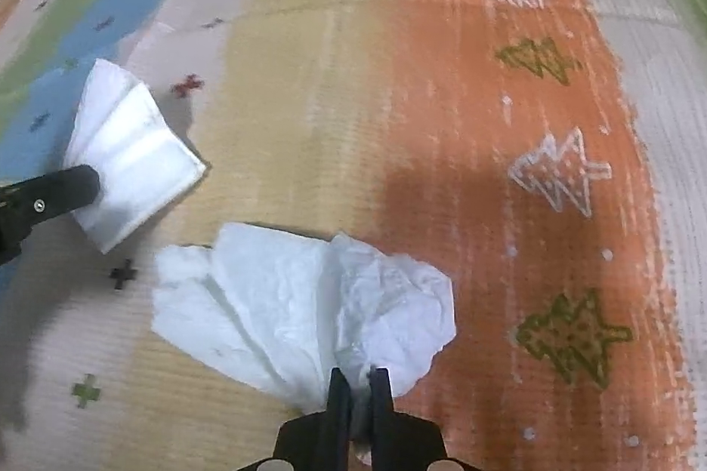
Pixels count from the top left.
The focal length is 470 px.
The white tissue @ (x=274, y=309) measures 56 millimetres across.
Of the pair the striped multicolour cover and the white tissue @ (x=274, y=309), the one farther out is the striped multicolour cover.
